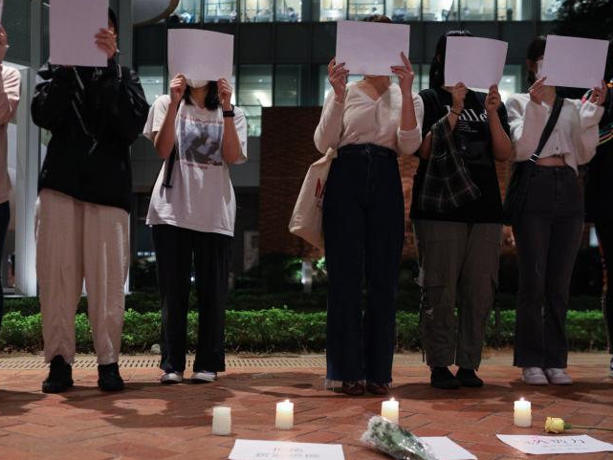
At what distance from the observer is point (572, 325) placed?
6.39 m

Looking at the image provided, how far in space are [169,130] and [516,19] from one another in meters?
21.0

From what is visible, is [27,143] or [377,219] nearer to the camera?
[377,219]

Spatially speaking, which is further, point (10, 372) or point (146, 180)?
point (146, 180)

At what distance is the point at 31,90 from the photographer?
31.8 feet

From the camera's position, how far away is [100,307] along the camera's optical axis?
3.63m

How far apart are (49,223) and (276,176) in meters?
13.6

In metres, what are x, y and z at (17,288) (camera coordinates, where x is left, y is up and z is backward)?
(3.80, -0.77, -9.38)

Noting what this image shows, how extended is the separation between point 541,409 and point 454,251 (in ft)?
3.13

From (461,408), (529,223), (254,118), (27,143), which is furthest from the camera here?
(254,118)

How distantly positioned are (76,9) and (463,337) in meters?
2.58

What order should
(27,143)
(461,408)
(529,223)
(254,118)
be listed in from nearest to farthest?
(461,408) < (529,223) < (27,143) < (254,118)

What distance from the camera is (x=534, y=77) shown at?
4119 mm

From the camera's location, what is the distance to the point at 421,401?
3.45m

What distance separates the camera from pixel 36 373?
170 inches

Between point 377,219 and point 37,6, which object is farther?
point 37,6

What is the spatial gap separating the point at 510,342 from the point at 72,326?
4.13 metres

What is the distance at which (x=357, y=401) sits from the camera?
3.42m

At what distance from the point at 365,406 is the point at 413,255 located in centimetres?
1222

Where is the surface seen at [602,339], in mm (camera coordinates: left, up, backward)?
(-2743, -1012, -6434)

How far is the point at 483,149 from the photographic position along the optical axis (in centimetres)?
388

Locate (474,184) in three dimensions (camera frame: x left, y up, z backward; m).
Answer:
(-0.91, 0.25, -3.77)

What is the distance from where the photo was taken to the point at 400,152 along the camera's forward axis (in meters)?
3.78
